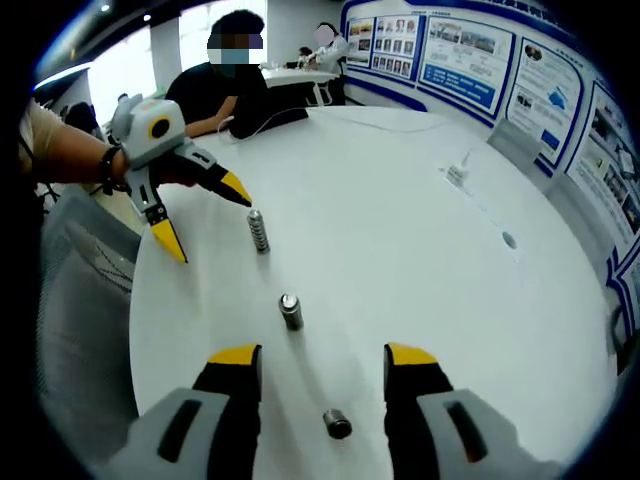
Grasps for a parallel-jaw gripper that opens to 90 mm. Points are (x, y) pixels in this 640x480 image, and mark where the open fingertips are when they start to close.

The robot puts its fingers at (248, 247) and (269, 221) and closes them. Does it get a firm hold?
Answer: Yes

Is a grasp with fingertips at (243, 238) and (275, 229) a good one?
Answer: Yes

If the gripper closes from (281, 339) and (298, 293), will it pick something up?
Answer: Yes

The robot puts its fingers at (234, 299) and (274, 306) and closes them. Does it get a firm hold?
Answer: No

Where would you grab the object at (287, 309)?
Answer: [[286, 344], [298, 289]]

